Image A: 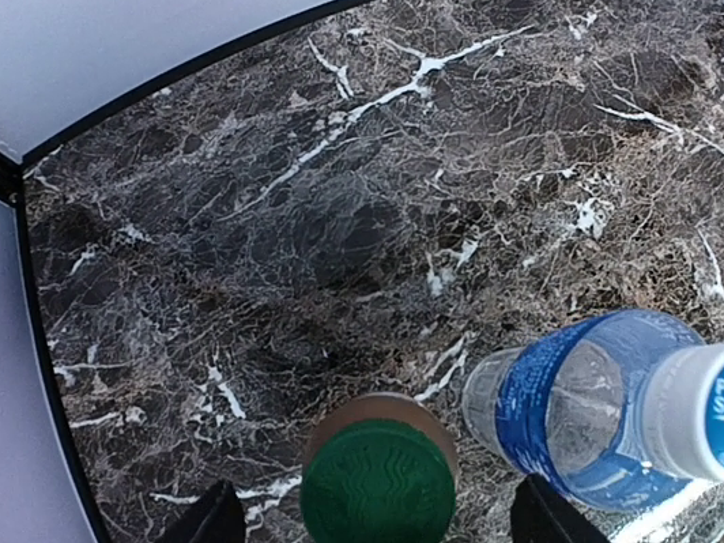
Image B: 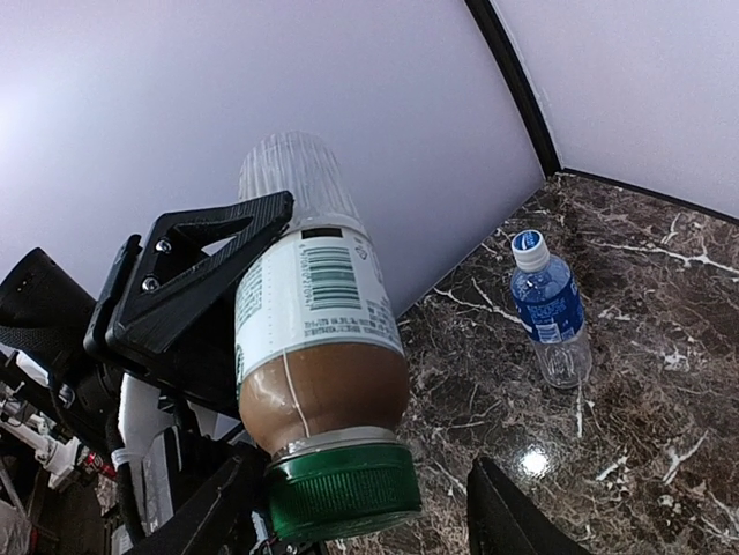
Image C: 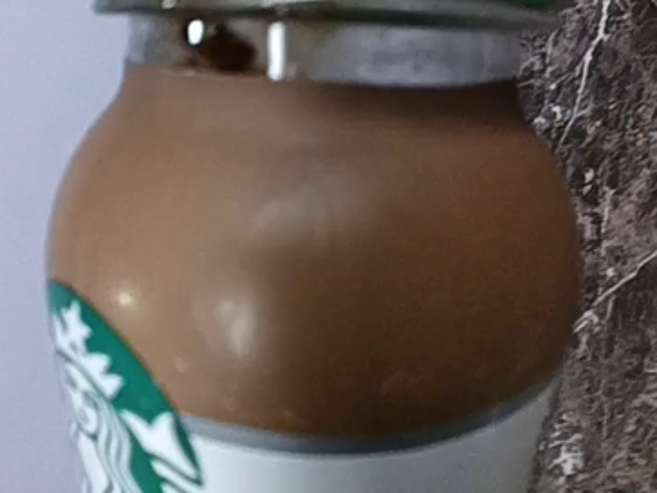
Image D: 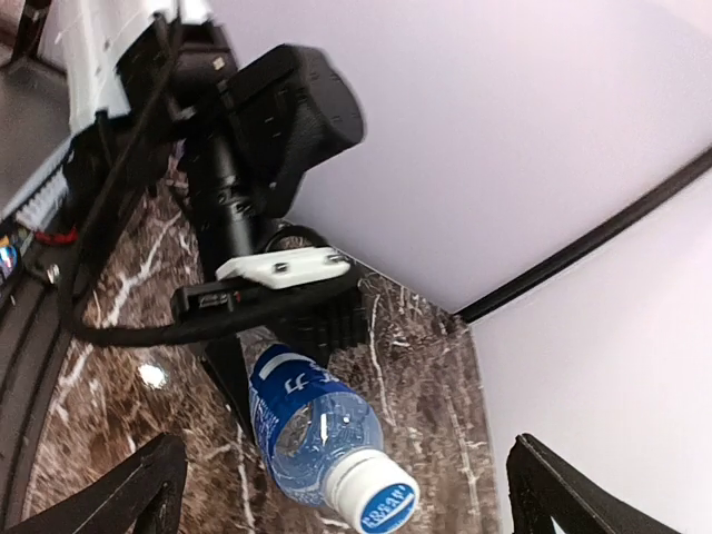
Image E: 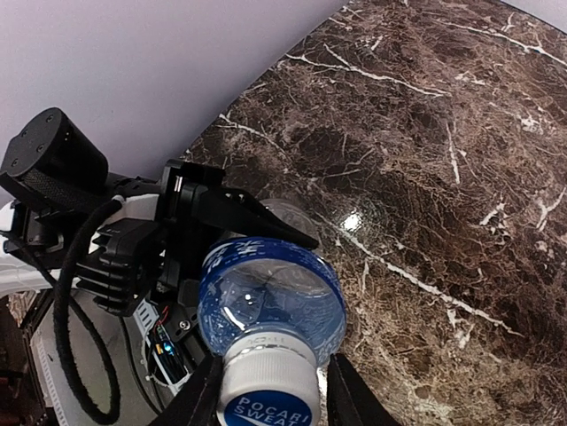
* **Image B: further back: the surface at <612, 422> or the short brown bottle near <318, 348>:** the surface at <612, 422>
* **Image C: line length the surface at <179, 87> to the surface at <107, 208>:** 1.1 cm
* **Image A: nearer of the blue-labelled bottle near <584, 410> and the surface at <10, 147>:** the blue-labelled bottle near <584, 410>
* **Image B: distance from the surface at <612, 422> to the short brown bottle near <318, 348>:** 39.9 cm
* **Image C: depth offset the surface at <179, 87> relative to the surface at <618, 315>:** -42.3 cm
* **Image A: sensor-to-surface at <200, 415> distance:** 27.9 cm
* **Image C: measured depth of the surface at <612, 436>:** 42.7 cm
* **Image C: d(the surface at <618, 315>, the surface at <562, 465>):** 12.8 cm
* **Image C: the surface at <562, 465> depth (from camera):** 45.7 cm
